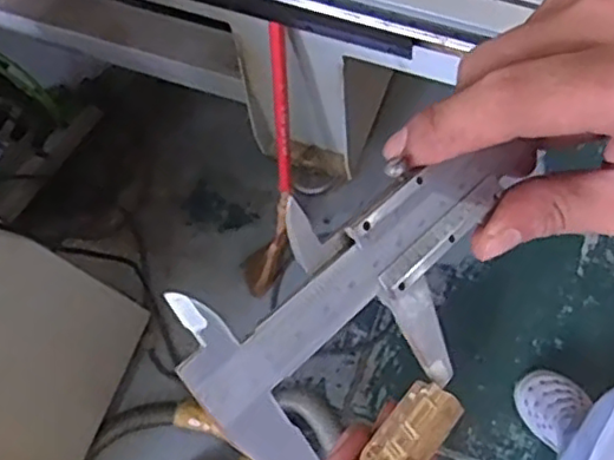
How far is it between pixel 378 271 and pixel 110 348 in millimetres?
1206

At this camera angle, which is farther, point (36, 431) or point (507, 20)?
point (36, 431)

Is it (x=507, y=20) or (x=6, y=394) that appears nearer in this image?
(x=507, y=20)

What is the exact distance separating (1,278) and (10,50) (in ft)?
2.35

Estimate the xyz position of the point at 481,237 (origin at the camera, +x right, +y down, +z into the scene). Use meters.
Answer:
(0.055, 0.002, 0.223)

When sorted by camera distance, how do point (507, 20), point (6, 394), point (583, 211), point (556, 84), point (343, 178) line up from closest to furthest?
point (556, 84)
point (583, 211)
point (507, 20)
point (6, 394)
point (343, 178)

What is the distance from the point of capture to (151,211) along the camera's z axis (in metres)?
1.62

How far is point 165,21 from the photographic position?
4.672ft

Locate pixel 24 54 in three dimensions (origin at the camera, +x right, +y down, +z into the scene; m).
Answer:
(-0.586, -0.371, 1.557)

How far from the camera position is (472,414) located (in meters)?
1.38

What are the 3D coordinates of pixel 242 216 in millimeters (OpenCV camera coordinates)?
(-135, -32, 1589)

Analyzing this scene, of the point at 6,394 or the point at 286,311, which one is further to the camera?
the point at 6,394

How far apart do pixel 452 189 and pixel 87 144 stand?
4.911ft

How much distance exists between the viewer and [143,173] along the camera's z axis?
161.1cm

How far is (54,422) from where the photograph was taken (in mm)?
1249

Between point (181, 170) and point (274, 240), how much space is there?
0.30m

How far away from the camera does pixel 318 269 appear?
0.649 feet

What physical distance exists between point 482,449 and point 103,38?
110.7 centimetres

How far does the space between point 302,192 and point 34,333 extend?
0.63m

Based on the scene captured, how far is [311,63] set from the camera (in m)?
1.20

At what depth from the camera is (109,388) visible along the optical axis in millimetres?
1368

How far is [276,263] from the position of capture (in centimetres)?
150.5

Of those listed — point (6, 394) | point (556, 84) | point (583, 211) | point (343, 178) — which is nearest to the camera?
point (556, 84)
